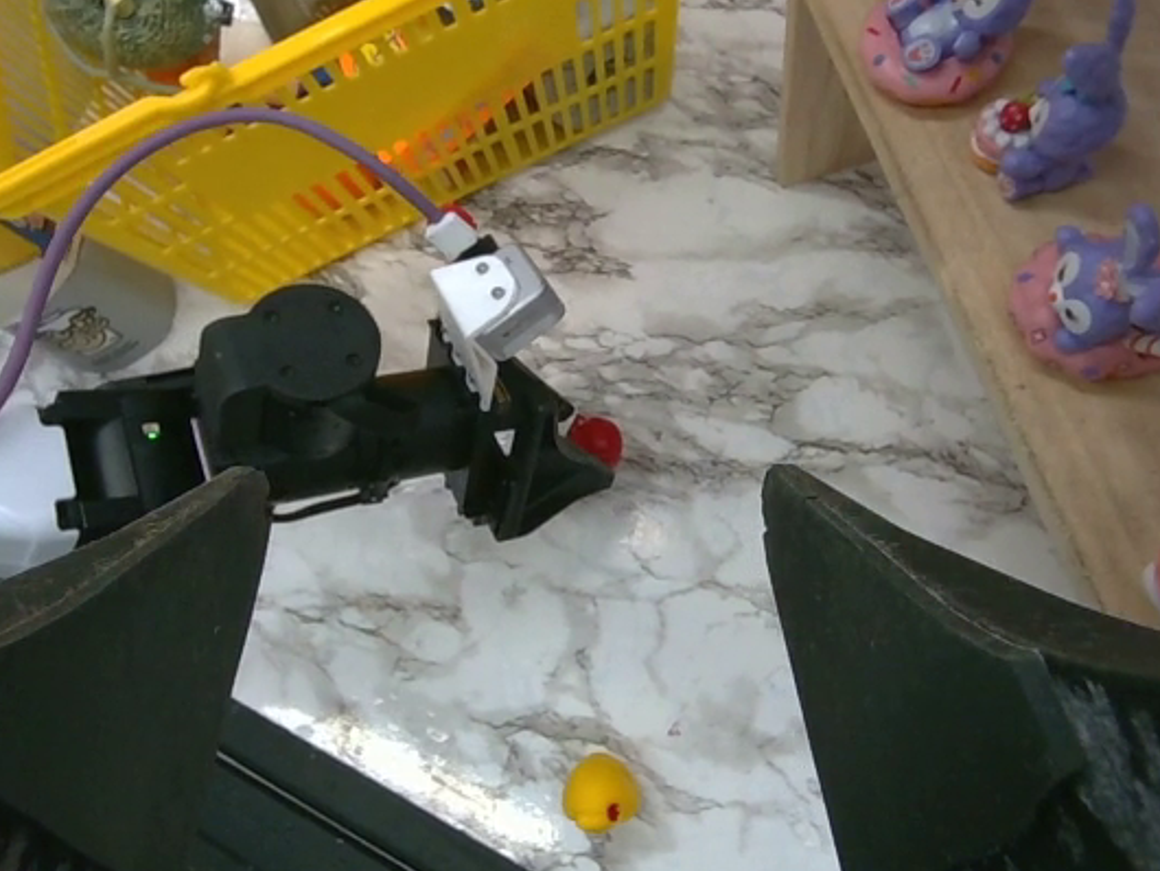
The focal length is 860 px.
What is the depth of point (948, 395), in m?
0.549
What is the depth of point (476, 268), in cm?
39.3
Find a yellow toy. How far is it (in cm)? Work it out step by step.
Position in the image: (600, 802)
Edge pixels: (575, 822), (627, 769)
Span in the image = sqrt((627 - 575)**2 + (822 - 769)**2) = 74 px
Actual span ~ 4.0 cm
Depth = focal length * actual span / span in the image = 860 * 4.0 / 74 = 46.5 cm
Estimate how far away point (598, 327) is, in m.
0.615
